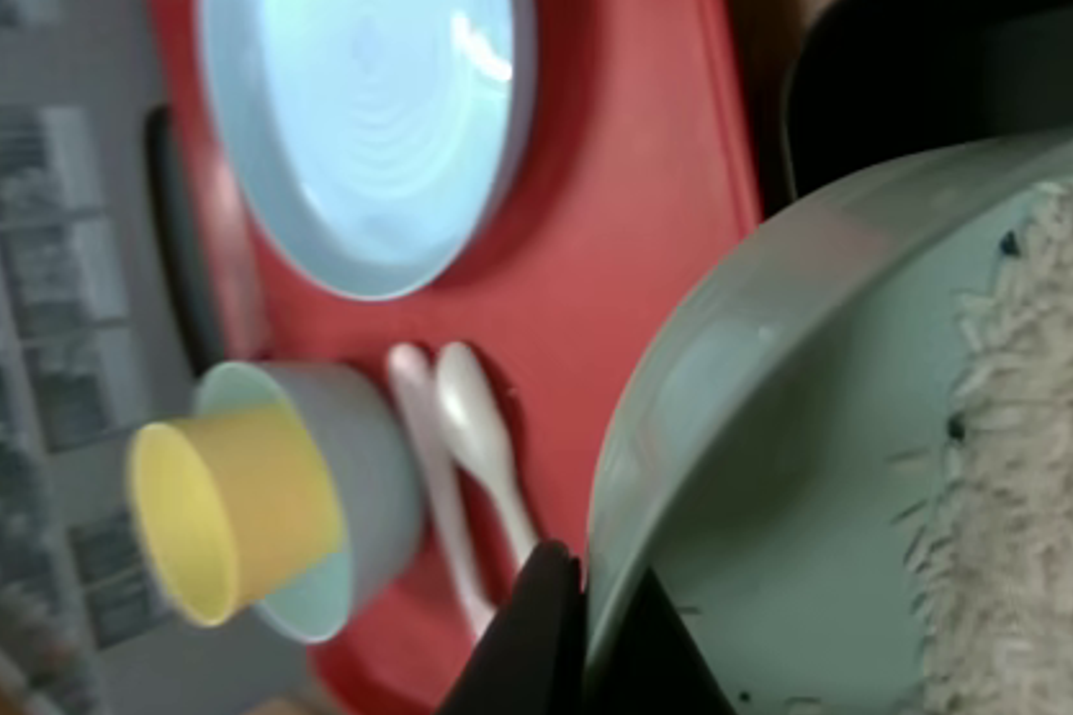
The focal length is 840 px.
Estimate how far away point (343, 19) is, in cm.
30.9
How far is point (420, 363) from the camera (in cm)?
32.1
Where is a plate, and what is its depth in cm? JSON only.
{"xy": [369, 32], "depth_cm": 30.1}
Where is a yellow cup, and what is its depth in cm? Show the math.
Location: (230, 477)
Edges: (207, 417), (266, 595)
Span in the image = √((266 - 207)² + (595 - 417)²) = 188 px
True span ≈ 6.4 cm
Depth = focal length × true span / span in the image = 840 × 6.4 / 188 = 28.6 cm
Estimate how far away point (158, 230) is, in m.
0.40
